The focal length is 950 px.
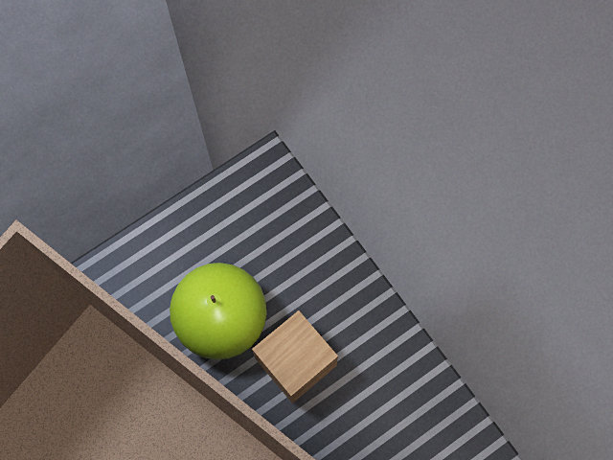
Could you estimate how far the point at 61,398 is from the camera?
0.62 meters

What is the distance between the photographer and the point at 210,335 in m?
0.59

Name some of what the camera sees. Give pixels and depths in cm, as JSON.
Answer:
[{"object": "cube", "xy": [295, 356], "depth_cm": 59.5}]

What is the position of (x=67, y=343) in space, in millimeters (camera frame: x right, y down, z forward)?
(-159, 76, 634)

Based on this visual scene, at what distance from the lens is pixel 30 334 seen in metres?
0.59

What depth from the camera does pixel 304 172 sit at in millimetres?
672

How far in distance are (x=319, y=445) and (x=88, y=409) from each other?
0.15 metres

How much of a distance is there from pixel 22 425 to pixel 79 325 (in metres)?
0.07

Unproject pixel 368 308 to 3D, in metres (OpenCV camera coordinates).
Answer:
(0.042, 0.053, 0.643)

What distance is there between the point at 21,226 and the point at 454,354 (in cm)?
88.2

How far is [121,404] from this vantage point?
2.041 feet

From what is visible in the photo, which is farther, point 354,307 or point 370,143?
point 370,143

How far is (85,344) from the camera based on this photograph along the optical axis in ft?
2.08

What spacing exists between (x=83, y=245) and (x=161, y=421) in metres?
0.56

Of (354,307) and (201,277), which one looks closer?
(201,277)

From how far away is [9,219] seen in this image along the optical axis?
0.97 m

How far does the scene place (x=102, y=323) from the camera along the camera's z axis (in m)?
0.64

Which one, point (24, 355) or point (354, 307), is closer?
point (24, 355)
